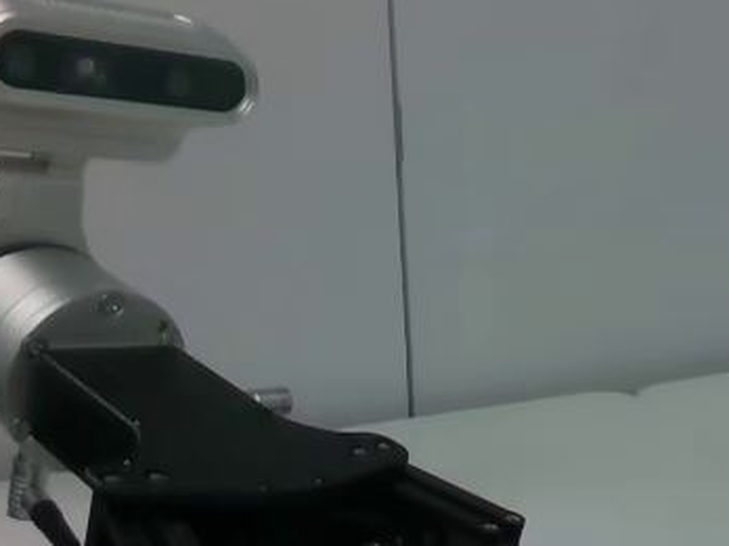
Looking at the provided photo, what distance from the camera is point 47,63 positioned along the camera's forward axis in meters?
0.368

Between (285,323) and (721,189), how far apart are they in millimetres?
342

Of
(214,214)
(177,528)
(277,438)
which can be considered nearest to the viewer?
(177,528)

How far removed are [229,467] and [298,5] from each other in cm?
55.3

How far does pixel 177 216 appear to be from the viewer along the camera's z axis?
2.794ft

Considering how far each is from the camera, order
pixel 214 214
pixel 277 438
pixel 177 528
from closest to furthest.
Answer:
pixel 177 528
pixel 277 438
pixel 214 214

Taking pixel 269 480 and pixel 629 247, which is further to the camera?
pixel 629 247

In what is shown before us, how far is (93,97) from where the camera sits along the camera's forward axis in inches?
14.84

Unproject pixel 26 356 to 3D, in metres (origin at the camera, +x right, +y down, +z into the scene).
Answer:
(-0.099, 0.025, 0.383)

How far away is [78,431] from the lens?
0.364 meters

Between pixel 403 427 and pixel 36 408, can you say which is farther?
pixel 403 427

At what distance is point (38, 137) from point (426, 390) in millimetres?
560

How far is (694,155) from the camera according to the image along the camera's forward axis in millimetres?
930

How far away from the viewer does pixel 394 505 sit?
356 millimetres

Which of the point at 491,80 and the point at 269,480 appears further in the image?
the point at 491,80

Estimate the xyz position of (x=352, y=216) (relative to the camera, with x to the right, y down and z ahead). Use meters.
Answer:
(-0.008, -0.039, 0.880)

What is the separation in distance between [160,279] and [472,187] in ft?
0.734

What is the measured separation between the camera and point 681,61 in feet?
2.991

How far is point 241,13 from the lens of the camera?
832mm

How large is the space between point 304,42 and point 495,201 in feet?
0.570

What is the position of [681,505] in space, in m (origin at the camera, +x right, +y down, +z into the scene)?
(0.178, 0.131, 0.698)

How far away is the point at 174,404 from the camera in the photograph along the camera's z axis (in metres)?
0.365

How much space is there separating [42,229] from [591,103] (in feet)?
1.851
